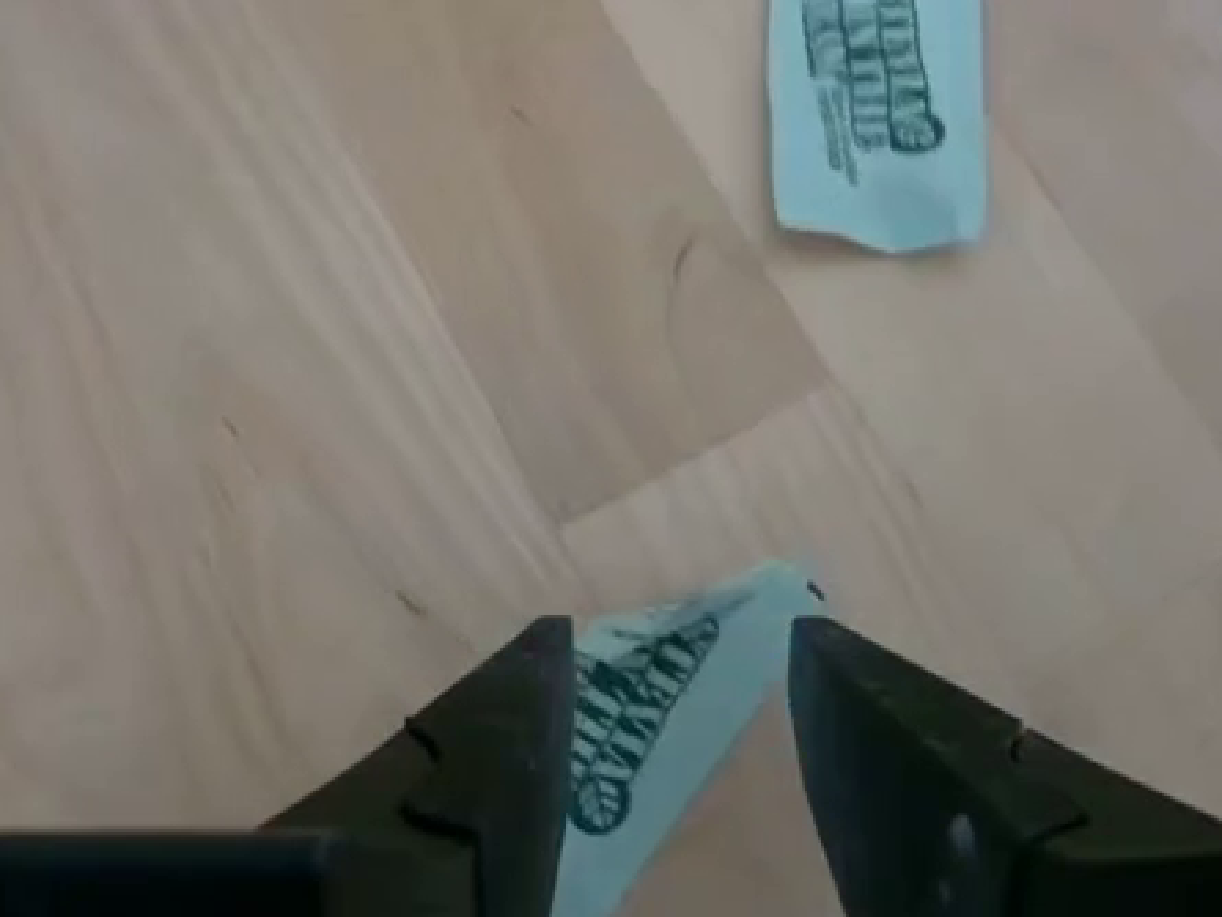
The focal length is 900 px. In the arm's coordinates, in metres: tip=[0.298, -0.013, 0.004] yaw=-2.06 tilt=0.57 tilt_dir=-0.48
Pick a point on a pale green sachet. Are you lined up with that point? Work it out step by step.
Pale green sachet: at (643, 706)
Where the gripper would land: (666, 658)
Offset right in the picture ≈ -0.003 m
Offset up in the picture ≈ -0.006 m
Picture right, in the arm's axes = (cos(yaw), sin(yaw)) = (cos(-2.06), sin(-2.06)) = (-0.470, -0.883)
Picture up, in the arm's axes = (-sin(yaw), cos(yaw)) = (0.883, -0.470)
Move = offset right × picture right + offset up × picture up = -0.003 × (-0.470, -0.883) + (-0.006) × (0.883, -0.470) = (-0.004, 0.005) m
New position = tip + move = (0.298, -0.013) + (-0.004, 0.005) = (0.294, -0.008) m
Length of the move = √((-0.004)² + 0.005²) = 0.006 m
Lined up (within 0.02 m)? 0.006 < 0.02, so yes
